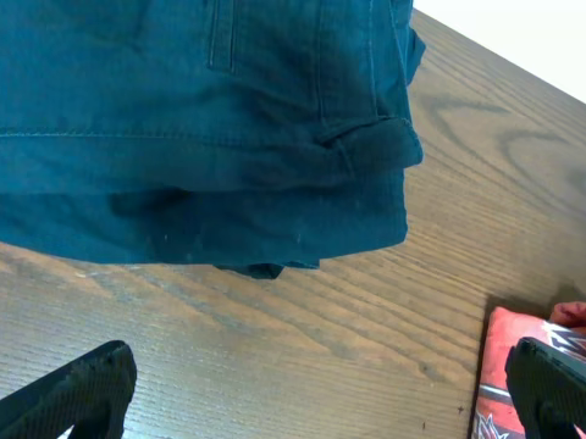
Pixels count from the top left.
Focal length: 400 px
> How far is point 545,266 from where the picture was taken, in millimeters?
~386 millimeters
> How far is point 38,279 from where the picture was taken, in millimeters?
~265 millimeters
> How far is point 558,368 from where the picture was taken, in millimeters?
~73 millimeters
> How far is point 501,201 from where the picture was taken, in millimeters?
~386 millimeters
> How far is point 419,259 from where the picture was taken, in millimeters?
~346 millimeters
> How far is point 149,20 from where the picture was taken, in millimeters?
~216 millimeters
